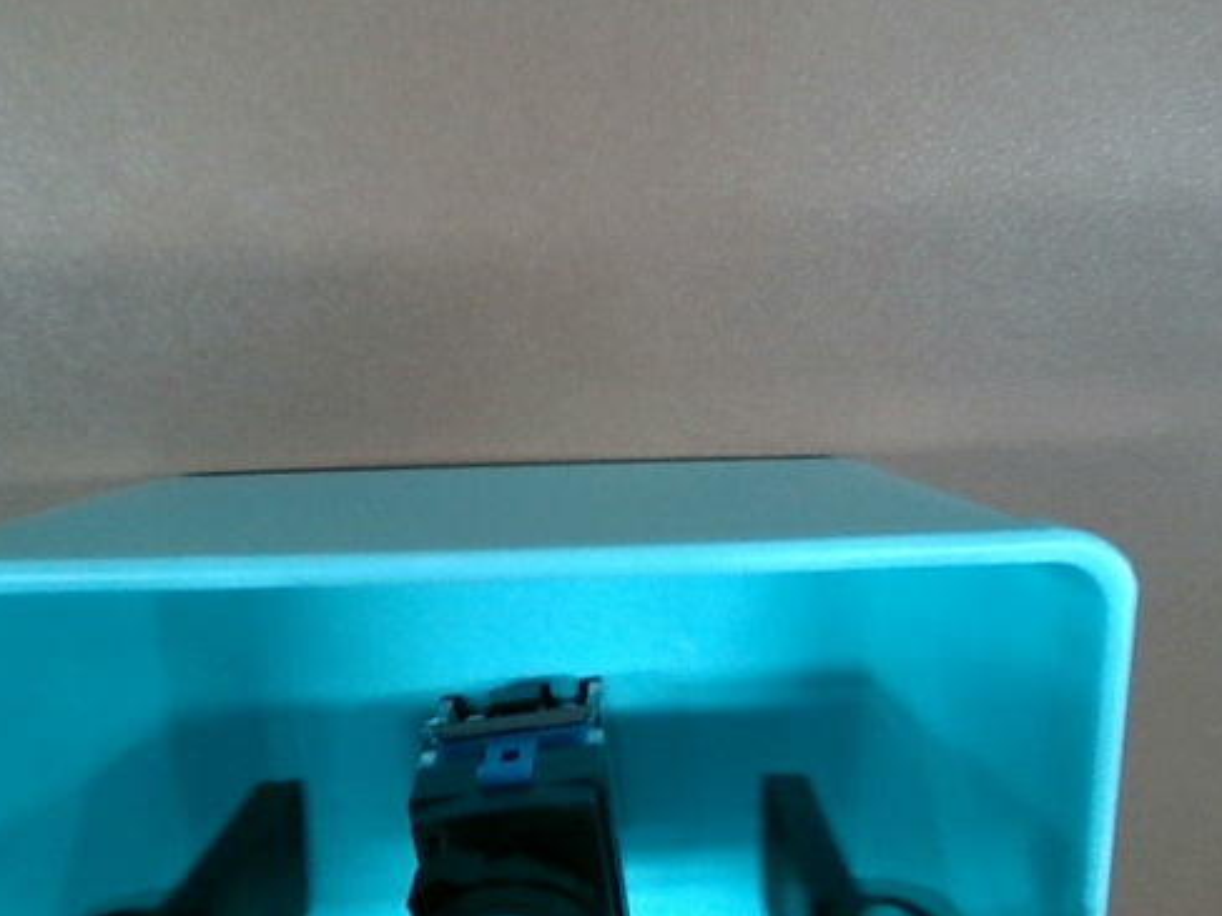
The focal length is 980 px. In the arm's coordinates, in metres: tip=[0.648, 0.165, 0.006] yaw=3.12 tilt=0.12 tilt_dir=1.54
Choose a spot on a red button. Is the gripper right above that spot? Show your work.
Red button: pixel (510, 841)
Going straight down, the gripper lands at: (542, 762)
Gap right in the image ≈ -0.001 m
Gap up in the image ≈ 0.014 m, after correcting for the viewing angle (in raw pixels, the point is below the landing spot)
Image right, in the arm's axes = (cos(yaw), sin(yaw)) = (cos(3.12), sin(3.12)) = (-1.000, 0.022)
Image up, in the arm's axes = (-sin(yaw), cos(yaw)) = (-0.022, -1.000)
Move = gap right × image right + gap up × image up = -0.001 × (-1.000, 0.022) + 0.014 × (-0.022, -1.000) = (0.001, -0.014) m
Goal = tip + move = (0.648, 0.165) + (0.001, -0.014) = (0.649, 0.151) m
Length of the move = √(0.001² + (-0.014)²) = 0.014 m
Lined up (within 0.02 m)? 0.014 < 0.02, so yes
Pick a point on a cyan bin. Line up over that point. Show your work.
Cyan bin: pixel (36, 666)
Going straight down, the gripper lands at: (542, 762)
Gap right in the image ≈ -0.071 m
Gap up in the image ≈ 0.036 m
Image right, in the arm's axes = (cos(yaw), sin(yaw)) = (cos(3.12), sin(3.12)) = (-1.000, 0.022)
Image up, in the arm's axes = (-sin(yaw), cos(yaw)) = (-0.022, -1.000)
Move = gap right × image right + gap up × image up = -0.071 × (-1.000, 0.022) + 0.036 × (-0.022, -1.000) = (0.070, -0.038) m
Goal = tip + move = (0.648, 0.165) + (0.070, -0.038) = (0.718, 0.127) m
Length of the move = √(0.070² + (-0.038)²) = 0.080 m
Lined up already (within 0.02 m)? 0.080 ≥ 0.02, so no
